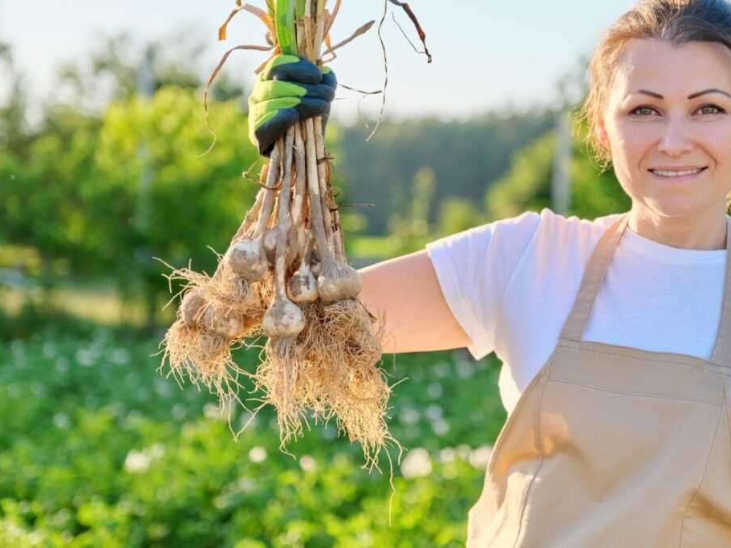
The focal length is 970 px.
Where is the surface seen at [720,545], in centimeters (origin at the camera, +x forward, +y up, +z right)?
(136, -38, 50)

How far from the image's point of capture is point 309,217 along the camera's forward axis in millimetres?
1264

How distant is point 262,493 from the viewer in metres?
2.92

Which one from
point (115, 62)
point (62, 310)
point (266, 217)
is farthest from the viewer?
point (115, 62)

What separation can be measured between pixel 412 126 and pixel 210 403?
80.6 ft

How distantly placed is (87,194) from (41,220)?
0.74 m

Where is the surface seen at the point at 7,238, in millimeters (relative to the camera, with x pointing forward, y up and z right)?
(8682, 316, -3200)

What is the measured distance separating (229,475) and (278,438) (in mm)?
1038

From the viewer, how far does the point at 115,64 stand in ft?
75.6

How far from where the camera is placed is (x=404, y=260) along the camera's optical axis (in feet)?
5.10

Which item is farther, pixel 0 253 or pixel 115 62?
pixel 115 62

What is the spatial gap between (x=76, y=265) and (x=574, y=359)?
7.75 m

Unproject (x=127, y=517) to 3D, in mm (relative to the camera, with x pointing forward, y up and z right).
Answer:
(2743, -688, -672)

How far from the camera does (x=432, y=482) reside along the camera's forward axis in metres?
3.07

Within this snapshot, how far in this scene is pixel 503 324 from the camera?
1512mm

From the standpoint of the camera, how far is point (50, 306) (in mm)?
8114

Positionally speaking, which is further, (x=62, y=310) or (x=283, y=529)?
(x=62, y=310)

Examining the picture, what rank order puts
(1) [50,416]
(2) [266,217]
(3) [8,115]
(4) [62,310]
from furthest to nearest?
1. (3) [8,115]
2. (4) [62,310]
3. (1) [50,416]
4. (2) [266,217]

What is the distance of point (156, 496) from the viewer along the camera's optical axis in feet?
9.34

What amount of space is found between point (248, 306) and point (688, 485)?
66cm

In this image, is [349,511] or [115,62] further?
[115,62]

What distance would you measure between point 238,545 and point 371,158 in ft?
83.1

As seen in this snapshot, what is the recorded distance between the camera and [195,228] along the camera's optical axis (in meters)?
7.97
